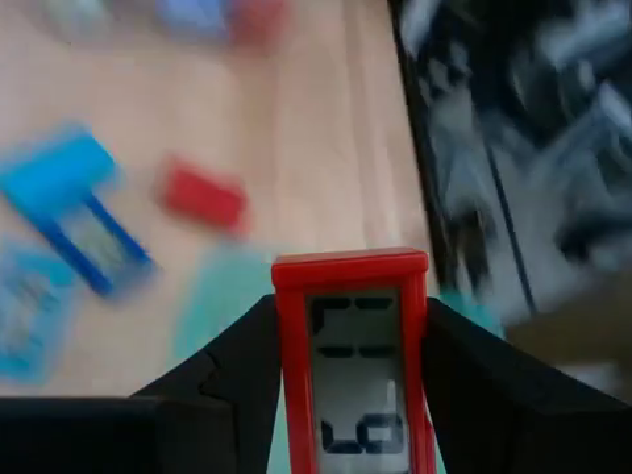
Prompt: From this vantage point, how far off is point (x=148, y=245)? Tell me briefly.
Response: Roughly 28.3 cm from the viewpoint.

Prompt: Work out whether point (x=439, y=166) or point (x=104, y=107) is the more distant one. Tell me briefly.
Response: Point (x=439, y=166) lies farther out.

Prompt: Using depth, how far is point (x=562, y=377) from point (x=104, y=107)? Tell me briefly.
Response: It comes to 32.7 cm.

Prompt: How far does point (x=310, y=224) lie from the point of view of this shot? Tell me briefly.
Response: 37.5 cm from the camera.

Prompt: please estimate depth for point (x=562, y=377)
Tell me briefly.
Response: About 6.7 cm from the camera.

